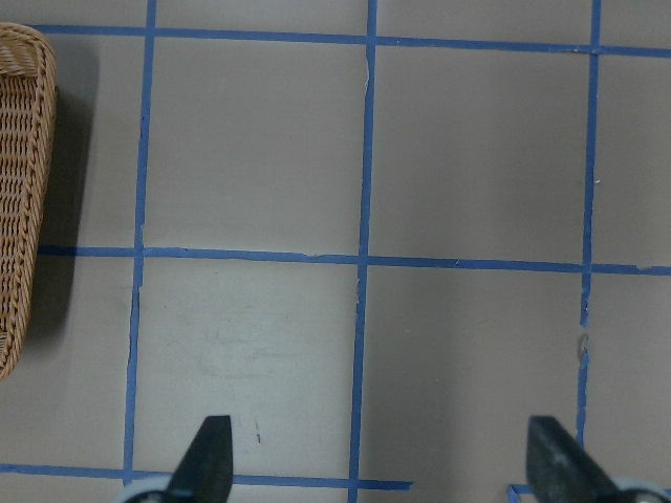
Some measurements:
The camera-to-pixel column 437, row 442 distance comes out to 51.9 cm.
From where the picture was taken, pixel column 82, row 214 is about 52.3 cm away.
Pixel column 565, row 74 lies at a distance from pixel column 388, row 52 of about 19.4 cm.
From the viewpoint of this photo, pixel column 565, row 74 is 52.9 cm away.
